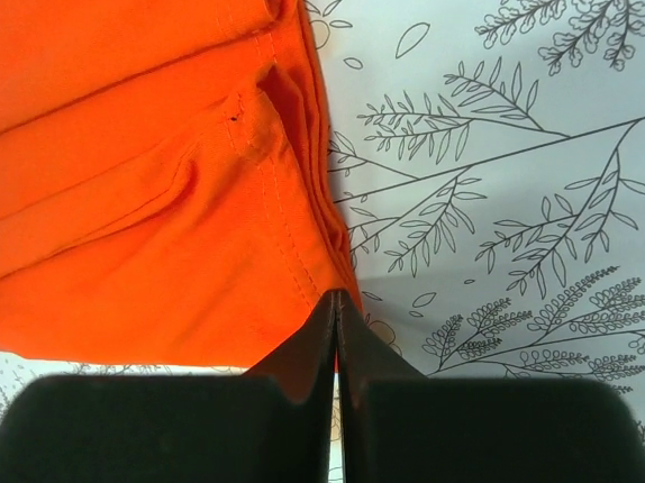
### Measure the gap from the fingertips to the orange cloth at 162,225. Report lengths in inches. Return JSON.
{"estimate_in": 3}

